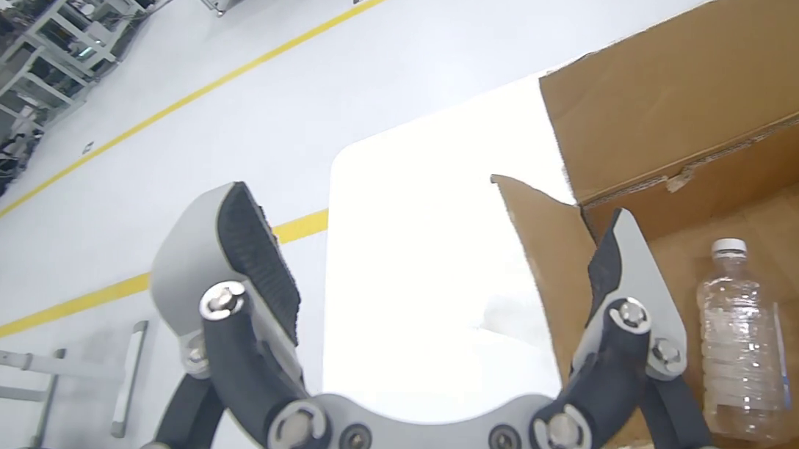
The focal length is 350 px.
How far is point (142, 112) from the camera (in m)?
2.707
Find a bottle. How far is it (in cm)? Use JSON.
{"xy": [742, 348], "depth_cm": 30.7}
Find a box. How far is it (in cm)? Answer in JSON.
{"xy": [761, 117], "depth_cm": 26.8}
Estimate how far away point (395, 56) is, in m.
1.805
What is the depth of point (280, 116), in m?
1.940
